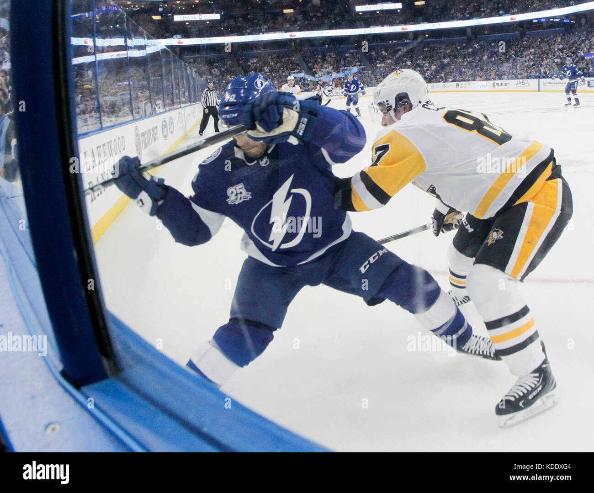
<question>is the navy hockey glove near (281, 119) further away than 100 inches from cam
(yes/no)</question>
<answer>no</answer>
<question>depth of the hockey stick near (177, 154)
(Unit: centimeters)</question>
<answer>247.6 centimeters</answer>
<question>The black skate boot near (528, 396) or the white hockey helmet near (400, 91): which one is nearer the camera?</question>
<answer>the black skate boot</answer>
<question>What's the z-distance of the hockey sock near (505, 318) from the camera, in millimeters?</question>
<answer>2369 millimeters</answer>
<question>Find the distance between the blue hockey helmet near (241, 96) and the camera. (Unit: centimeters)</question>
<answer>218.6 centimeters</answer>
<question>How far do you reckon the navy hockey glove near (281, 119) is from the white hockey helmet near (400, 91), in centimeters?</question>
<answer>78.7 centimeters</answer>
